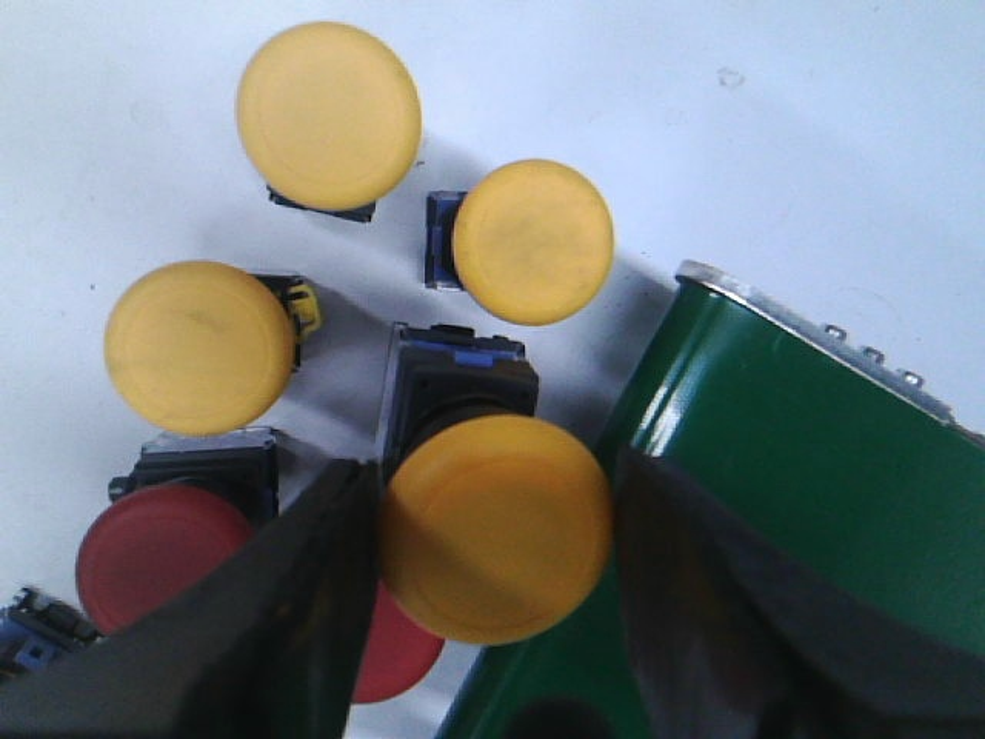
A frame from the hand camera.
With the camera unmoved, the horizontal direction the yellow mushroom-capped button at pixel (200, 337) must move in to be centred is right.
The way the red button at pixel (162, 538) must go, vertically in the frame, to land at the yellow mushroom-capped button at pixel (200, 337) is up.
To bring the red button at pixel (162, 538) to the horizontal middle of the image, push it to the right.
